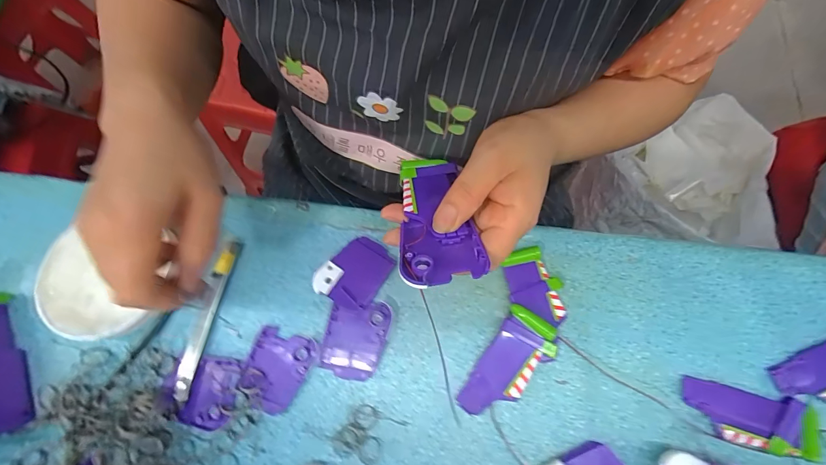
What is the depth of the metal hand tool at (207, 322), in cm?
30.7
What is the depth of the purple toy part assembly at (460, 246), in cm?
25.8
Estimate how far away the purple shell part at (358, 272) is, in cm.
32.1
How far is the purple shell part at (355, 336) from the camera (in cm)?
30.4
